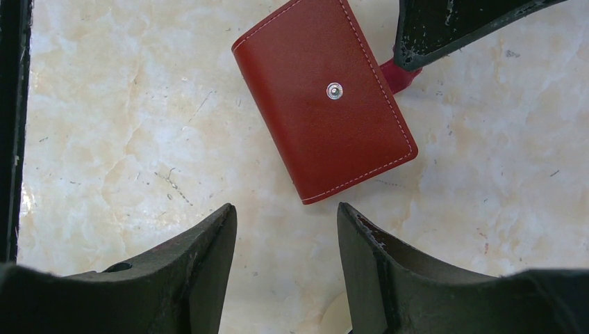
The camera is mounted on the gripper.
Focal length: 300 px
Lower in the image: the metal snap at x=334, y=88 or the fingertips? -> the fingertips
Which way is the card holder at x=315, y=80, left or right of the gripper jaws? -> right
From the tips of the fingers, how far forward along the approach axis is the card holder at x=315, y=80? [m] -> ~0.061 m
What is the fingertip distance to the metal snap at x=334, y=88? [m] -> ~0.070 m
